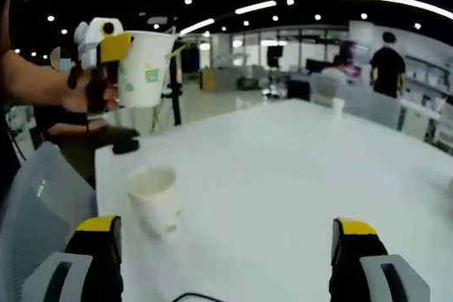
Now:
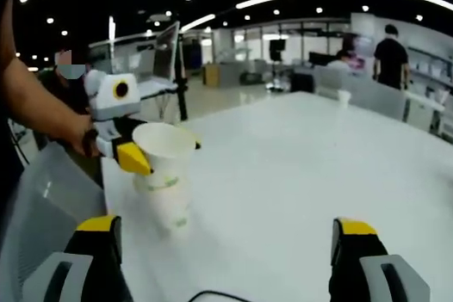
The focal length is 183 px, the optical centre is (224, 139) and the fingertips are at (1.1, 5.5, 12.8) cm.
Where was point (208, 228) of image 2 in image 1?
[202, 232]
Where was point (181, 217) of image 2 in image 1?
[171, 222]
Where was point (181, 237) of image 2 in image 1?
[172, 242]
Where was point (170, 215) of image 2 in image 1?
[160, 220]
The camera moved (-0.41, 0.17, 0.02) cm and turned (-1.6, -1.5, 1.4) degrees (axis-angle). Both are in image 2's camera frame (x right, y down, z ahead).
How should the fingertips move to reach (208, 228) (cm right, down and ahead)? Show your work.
Same point in image 1: (202, 232)
Lens distortion: too large to triangulate
Depth ≈ 27.2 cm
Right of the camera ≈ -2.5 cm
Down from the camera ≈ 14.4 cm
From the fingertips = (right, down, depth) - fingertips = (-2.5, 14.4, 27.2) - (1.1, 5.5, 12.8) = (-3.6, 8.9, 14.4) cm
Between the fingers? no
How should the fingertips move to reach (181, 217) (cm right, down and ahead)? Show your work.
Same point in image 1: (171, 222)
Lens distortion: too large to triangulate
Depth ≈ 23.8 cm
Right of the camera ≈ -6.1 cm
Down from the camera ≈ 11.0 cm
From the fingertips = (right, down, depth) - fingertips = (-6.1, 11.0, 23.8) - (1.1, 5.5, 12.8) = (-7.2, 5.5, 11.0) cm
Between the fingers? no
